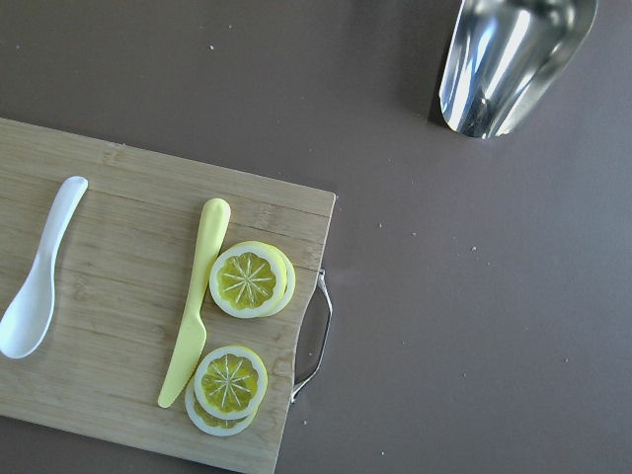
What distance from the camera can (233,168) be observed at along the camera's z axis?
38.7 cm

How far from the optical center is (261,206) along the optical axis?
1.213 feet

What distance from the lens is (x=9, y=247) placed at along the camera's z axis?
372mm

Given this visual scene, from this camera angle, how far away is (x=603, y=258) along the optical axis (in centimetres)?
38.4

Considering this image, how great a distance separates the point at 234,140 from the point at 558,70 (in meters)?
0.267

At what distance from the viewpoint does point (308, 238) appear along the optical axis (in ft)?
1.212

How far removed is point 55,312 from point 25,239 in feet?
0.212

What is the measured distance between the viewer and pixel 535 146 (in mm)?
384

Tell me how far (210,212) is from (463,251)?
21.1 cm

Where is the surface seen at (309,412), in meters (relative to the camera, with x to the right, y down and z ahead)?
(-0.006, 0.150, 0.387)

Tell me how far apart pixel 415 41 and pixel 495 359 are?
27.7cm

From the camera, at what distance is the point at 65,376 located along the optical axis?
372 mm

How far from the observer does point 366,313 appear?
0.386 metres

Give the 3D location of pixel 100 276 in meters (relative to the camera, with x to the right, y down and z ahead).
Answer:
(-0.176, 0.034, 0.371)

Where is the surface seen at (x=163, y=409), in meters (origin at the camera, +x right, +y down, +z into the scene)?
(-0.125, 0.142, 0.372)

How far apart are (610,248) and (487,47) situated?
0.645ft

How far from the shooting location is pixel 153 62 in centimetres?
38.7

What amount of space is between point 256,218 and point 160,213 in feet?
0.255
